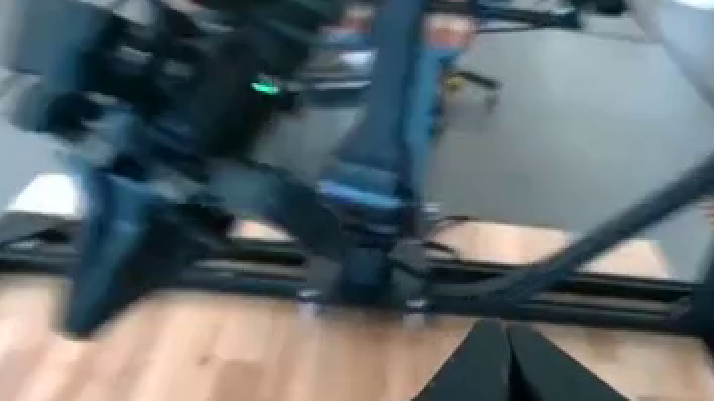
Between point (234, 244) and point (140, 39), the one that lies farther from the camera is point (234, 244).
Checking point (620, 67) against point (13, 146), the farther from the camera turns out to be point (620, 67).
Looking through the camera, point (436, 194) is about 2.54 metres away.
The distance of point (232, 47) from point (620, 67) is about 4.14 metres.
Point (232, 47) sits 0.29 metres from the camera.
Measured from the camera, point (3, 117) is 2.86 metres away.
The 3D distance between point (3, 117) and point (436, 194) comes to 1.79 metres.
